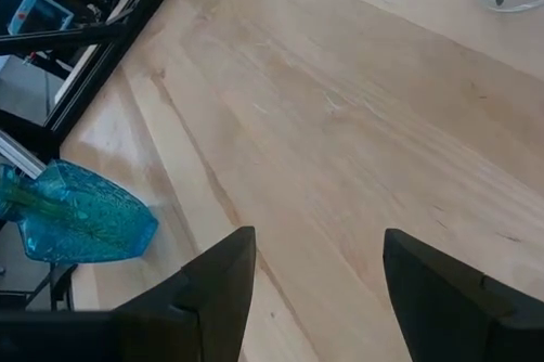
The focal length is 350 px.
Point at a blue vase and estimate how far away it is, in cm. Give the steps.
Location: (86, 224)
Edges: (42, 260), (91, 172)
Size in pixels = √((91 - 42)² + (260 - 172)²) = 101 px
Physical size ≈ 7.9 cm
Depth = focal length × physical size / size in pixels = 350 × 7.9 / 101 = 27.4 cm
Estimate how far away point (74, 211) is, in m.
0.271
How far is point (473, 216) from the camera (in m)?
0.175
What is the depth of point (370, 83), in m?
0.241
